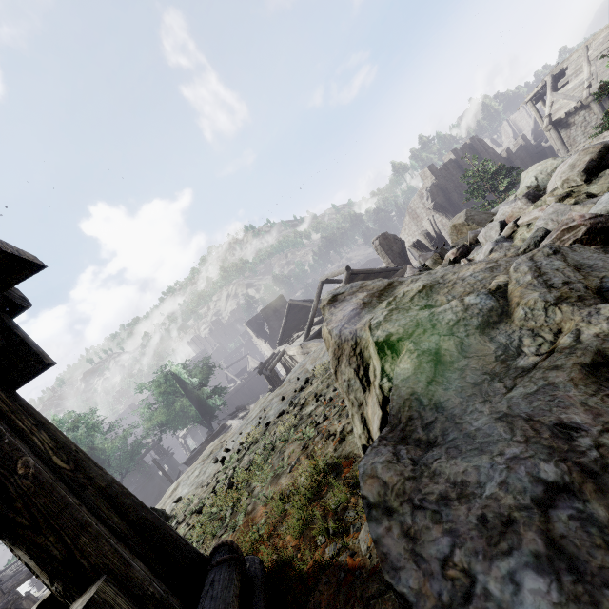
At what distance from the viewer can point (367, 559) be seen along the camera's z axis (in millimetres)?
2002

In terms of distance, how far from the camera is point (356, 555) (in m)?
2.08

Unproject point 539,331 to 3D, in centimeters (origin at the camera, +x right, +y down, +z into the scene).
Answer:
(133, 15, 172)

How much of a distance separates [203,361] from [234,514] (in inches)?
1295

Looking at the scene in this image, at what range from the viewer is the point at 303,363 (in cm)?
892

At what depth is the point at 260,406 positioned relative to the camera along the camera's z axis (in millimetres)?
7789

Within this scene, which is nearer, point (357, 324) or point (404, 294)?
point (357, 324)

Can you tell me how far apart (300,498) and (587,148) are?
5.55 metres

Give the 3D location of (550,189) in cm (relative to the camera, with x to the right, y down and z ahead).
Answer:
(358, -167, 444)

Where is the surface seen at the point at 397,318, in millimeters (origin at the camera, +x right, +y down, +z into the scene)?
(682, 101, 2238)

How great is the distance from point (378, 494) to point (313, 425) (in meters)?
3.47

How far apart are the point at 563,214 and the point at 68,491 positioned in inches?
203

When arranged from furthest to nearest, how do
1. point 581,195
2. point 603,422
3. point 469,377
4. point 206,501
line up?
point 206,501, point 581,195, point 469,377, point 603,422

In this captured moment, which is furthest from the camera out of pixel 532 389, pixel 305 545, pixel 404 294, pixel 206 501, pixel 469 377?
pixel 206 501

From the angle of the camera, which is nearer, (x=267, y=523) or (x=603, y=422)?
(x=603, y=422)

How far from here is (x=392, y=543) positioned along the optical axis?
3.06ft

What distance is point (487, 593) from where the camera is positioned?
73 centimetres

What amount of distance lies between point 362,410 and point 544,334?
1365 mm

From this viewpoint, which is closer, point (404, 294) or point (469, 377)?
point (469, 377)

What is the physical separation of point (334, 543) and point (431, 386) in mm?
1588

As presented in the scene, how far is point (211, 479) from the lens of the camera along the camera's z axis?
19.1 ft

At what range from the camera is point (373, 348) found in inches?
82.5

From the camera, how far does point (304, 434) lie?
422 centimetres
